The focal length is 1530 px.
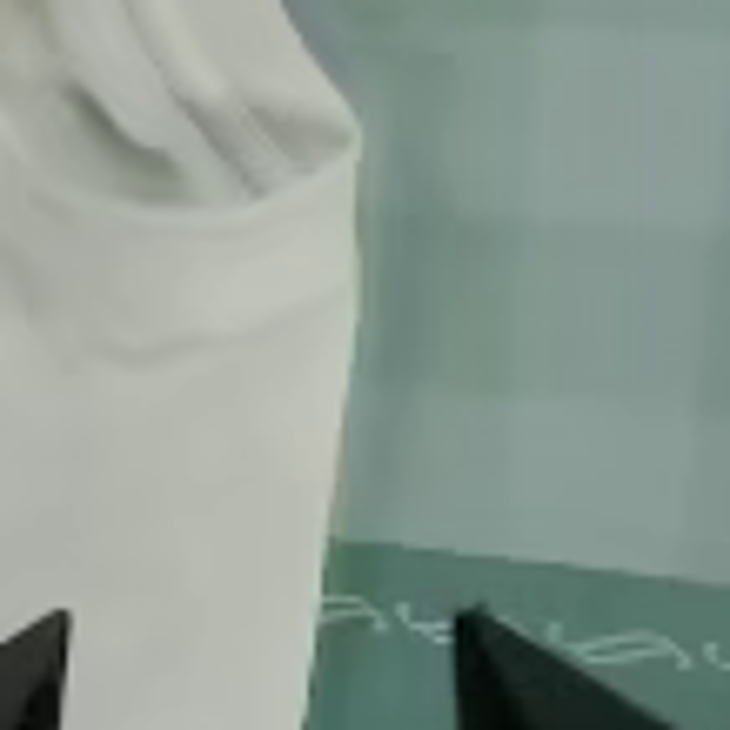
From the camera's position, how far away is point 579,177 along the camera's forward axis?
33.6cm

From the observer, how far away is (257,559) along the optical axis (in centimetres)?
37.8

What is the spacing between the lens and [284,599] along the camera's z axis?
38.0 centimetres

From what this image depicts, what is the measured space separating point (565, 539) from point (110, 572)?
11.5 centimetres

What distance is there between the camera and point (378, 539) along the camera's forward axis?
1.215 ft

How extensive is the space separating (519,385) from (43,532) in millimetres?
128

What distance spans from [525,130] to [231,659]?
0.500ft

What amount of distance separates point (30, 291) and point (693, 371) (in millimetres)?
156

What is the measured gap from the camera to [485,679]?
17.9cm

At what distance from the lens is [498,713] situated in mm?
173

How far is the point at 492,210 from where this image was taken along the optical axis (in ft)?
1.120

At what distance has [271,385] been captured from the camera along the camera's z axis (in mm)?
364

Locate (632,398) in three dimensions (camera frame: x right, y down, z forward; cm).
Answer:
(6.0, 0.7, 34.9)

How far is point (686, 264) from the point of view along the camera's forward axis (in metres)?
0.337

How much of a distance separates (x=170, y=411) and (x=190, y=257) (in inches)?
1.56

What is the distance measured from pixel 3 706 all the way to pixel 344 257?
8.04 inches

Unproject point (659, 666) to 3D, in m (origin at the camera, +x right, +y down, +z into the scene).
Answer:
(0.068, 0.070, 0.365)

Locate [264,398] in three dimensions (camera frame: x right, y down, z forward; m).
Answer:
(-0.024, 0.008, 0.365)
